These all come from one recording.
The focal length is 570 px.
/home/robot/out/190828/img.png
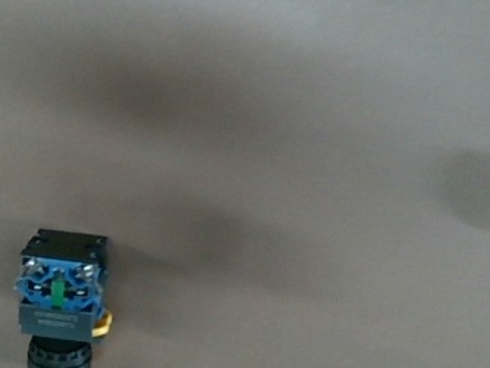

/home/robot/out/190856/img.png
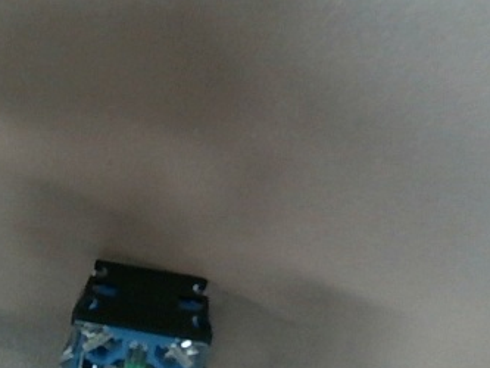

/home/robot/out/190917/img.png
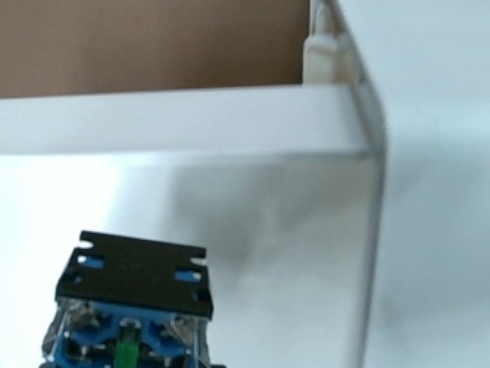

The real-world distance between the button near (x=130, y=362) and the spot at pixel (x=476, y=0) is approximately 229 mm.
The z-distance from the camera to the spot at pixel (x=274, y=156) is 195 mm.
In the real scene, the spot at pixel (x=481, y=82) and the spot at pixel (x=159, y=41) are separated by 294 mm, point to point.
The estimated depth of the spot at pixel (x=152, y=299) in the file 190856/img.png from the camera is 146 mm.
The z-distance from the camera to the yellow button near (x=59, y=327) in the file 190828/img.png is 235 mm.
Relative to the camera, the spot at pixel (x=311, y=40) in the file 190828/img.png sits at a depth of 234 mm.
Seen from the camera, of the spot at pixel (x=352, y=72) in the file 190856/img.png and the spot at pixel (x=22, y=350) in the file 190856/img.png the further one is the spot at pixel (x=22, y=350) in the file 190856/img.png.
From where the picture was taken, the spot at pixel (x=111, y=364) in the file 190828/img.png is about 277 mm away.
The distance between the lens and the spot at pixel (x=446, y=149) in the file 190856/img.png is 150 mm.
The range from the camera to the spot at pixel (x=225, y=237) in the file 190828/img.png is 260 mm.
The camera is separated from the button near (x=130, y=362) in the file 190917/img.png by 122 mm.
